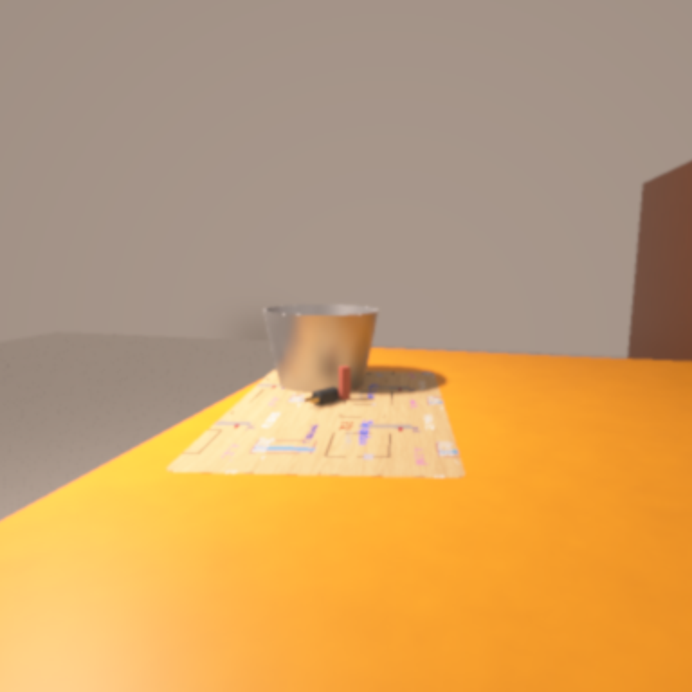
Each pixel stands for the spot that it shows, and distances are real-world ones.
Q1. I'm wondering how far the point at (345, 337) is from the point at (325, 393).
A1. 10.6 cm

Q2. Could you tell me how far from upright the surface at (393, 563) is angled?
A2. 90 degrees

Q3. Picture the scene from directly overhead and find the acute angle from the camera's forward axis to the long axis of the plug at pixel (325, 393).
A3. 41 degrees

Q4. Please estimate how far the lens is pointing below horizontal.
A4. 9 degrees

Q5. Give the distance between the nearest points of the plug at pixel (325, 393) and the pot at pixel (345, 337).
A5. 3.9 cm

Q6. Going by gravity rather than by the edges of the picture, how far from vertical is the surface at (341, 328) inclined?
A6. 9 degrees

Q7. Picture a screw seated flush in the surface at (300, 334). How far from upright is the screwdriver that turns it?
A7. 80 degrees

